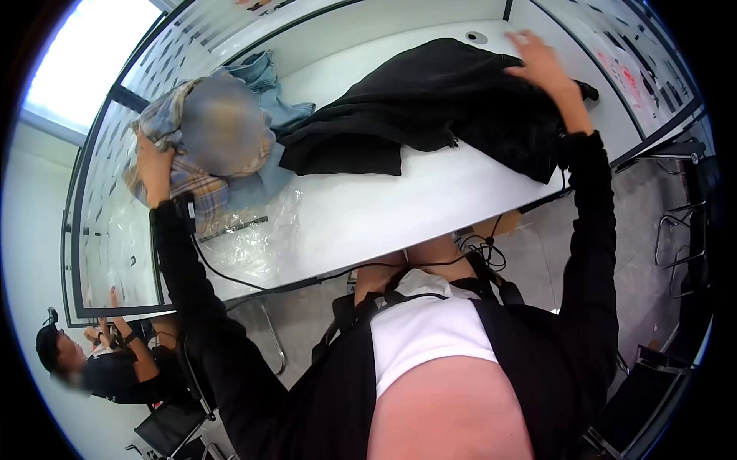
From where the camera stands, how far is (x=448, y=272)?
0.528m

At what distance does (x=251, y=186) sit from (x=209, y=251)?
0.187 m

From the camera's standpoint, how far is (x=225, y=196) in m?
0.391

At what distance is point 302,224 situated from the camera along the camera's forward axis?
1.390 ft

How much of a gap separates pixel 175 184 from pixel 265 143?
0.177 metres

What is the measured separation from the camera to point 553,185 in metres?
0.320

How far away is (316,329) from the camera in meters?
1.055

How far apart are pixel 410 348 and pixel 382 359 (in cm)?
2.9

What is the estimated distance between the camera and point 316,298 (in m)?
1.270

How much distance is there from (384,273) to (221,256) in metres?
0.391

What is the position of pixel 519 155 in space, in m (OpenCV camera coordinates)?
(0.265, -0.122, 0.322)

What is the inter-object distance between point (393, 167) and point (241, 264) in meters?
0.354

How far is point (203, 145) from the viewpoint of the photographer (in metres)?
0.317

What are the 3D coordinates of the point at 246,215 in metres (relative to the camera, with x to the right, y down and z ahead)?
(-0.237, -0.024, 0.441)

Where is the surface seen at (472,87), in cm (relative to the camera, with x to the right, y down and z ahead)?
(18.3, -23.5, 31.1)

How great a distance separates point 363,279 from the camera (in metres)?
0.598

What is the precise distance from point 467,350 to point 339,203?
306 millimetres

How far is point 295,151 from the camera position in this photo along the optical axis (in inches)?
14.08
